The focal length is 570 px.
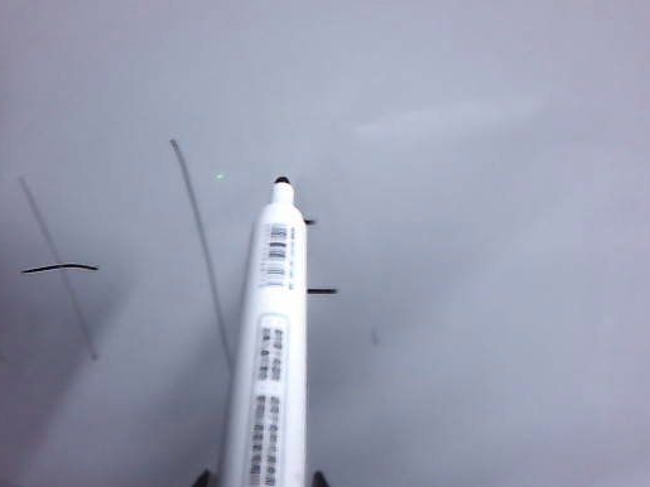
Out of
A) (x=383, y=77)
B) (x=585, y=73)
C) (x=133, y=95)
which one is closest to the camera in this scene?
(x=585, y=73)

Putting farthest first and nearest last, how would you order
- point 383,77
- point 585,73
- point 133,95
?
point 133,95 → point 383,77 → point 585,73

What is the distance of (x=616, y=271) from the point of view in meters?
0.166

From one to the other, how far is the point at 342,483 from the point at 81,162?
188mm

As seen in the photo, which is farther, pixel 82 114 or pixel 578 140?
pixel 82 114

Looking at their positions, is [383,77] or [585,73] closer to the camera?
[585,73]

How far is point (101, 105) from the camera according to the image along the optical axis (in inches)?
8.92

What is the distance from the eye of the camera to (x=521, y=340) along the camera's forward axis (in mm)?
190

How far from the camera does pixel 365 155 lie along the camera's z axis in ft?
0.604

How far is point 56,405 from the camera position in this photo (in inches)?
14.50

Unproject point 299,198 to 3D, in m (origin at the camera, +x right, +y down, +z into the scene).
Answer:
(-0.009, -0.016, 0.203)

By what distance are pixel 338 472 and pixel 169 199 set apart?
14.7 centimetres

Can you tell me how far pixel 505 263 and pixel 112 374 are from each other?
23.3cm

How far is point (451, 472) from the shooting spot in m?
0.234

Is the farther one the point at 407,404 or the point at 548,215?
the point at 407,404

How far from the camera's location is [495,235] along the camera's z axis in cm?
17.7

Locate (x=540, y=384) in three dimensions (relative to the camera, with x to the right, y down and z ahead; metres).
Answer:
(0.073, 0.048, 0.195)

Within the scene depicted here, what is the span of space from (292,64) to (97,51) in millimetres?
83

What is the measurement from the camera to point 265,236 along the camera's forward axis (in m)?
0.139

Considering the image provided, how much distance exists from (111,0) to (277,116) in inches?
2.85

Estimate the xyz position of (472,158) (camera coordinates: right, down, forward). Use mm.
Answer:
(43, -25, 169)

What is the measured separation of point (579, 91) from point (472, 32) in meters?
0.032

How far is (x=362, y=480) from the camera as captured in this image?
0.857 ft
